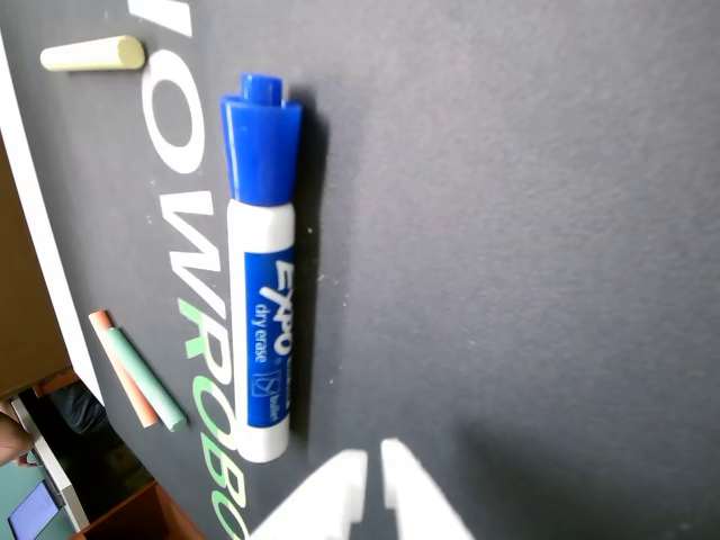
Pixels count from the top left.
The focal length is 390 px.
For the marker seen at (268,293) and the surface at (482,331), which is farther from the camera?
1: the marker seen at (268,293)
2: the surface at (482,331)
1: the marker seen at (268,293)
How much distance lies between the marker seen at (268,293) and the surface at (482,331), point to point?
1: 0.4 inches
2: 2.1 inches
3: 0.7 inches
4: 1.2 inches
2: 2.1 inches
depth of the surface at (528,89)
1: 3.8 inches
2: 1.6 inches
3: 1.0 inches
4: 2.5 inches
4: 2.5 inches
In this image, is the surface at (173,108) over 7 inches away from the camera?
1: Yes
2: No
2: No
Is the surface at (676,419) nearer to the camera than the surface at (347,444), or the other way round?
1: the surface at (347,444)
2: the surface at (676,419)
2: the surface at (676,419)
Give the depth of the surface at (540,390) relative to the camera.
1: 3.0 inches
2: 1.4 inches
1: 3.0 inches
